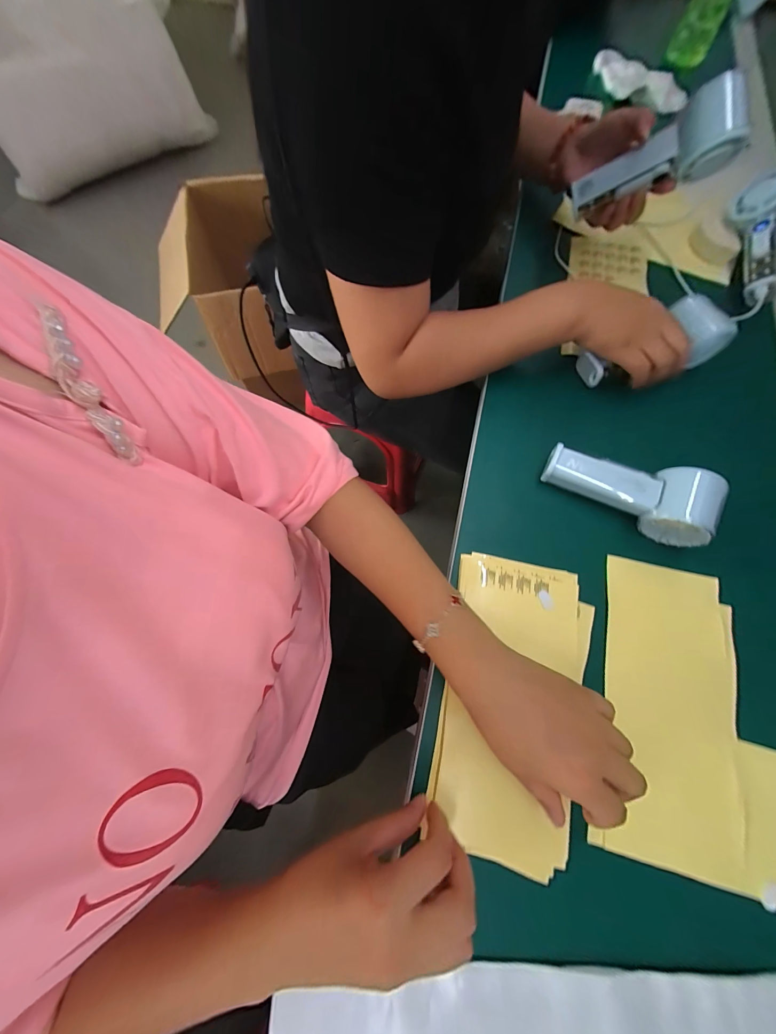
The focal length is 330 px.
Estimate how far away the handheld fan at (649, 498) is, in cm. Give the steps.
Opposite edges: (540, 478), (723, 511)
Physical span: about 18.2 cm
Span in pixels = sqrt((723 - 540)^2 + (511 - 478)^2) = 186 px
Distance = focal length * physical span / span in pixels = 330 * 18.2 / 186 = 32.3 cm
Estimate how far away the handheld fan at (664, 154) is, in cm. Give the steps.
Opposite edges: (579, 216), (746, 89)
Physical span: about 23.0 cm
Span in pixels = sqrt((746 - 579)^2 + (216 - 89)^2) = 210 px
Distance = focal length * physical span / span in pixels = 330 * 23.0 / 210 = 36.1 cm
